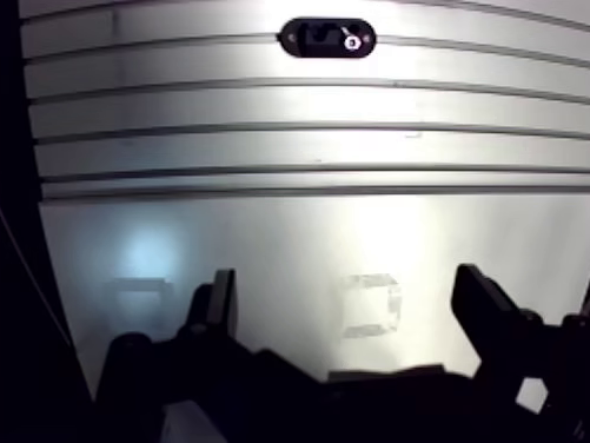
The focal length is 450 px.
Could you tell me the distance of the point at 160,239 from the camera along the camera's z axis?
0.529 m

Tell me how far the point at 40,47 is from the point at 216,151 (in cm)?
24.9

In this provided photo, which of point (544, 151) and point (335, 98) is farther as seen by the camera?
point (544, 151)

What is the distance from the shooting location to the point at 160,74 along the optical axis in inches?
18.37

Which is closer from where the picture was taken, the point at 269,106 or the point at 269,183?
the point at 269,106

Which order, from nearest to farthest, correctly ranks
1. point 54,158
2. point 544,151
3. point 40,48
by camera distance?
point 40,48 → point 54,158 → point 544,151

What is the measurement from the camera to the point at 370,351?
62.2 centimetres

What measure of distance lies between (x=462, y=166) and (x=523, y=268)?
0.184 metres

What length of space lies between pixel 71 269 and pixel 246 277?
0.231 m

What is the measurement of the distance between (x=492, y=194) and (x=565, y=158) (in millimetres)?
132

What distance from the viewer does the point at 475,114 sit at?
510 millimetres

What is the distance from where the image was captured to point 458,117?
0.511 m

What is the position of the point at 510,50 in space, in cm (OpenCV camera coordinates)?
(27.0, -21.1, 48.6)

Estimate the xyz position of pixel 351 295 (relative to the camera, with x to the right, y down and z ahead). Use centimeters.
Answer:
(7.4, 9.6, 58.2)

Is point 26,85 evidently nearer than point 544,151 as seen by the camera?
Yes

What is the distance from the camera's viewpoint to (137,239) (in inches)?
20.71

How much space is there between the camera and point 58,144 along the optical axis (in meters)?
0.484

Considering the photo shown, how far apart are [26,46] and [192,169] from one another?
10.10 inches

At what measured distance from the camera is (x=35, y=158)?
0.489m

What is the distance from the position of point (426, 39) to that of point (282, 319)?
1.300ft

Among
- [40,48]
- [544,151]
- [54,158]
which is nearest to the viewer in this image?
[40,48]

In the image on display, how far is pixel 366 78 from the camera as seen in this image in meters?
0.487

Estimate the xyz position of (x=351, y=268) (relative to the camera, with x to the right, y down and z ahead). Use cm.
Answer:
(7.1, 5.9, 56.7)
